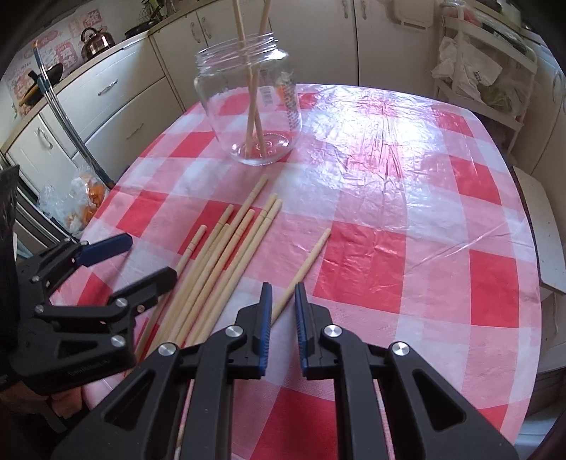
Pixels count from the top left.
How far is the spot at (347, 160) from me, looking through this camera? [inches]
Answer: 7.3in
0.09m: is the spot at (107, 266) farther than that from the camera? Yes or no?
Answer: yes
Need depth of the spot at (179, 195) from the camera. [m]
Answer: 0.198m
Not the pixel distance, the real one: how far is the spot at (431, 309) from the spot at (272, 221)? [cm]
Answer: 12.7cm
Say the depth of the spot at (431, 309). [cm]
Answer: 10.6cm
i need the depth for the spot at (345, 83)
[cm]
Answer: 77.5cm
